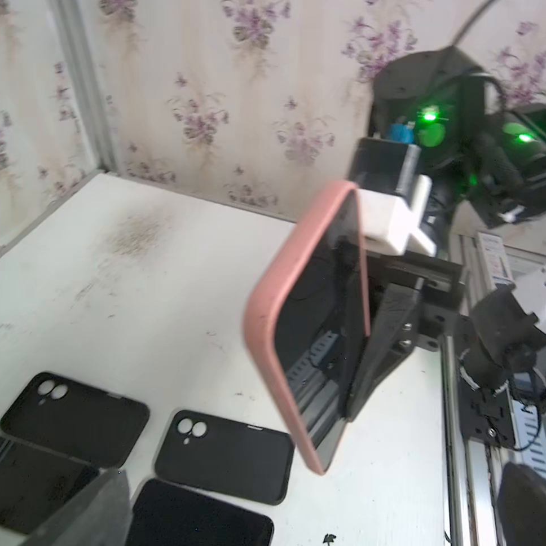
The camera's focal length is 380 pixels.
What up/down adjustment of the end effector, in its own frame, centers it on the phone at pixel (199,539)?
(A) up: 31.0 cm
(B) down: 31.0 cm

B

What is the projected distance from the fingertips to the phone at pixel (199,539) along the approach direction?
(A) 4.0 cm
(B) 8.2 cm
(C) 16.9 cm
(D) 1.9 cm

C

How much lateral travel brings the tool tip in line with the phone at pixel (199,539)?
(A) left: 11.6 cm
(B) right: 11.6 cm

A

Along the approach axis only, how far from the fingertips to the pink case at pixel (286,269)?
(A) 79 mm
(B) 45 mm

B

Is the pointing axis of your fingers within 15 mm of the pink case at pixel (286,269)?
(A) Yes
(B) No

B

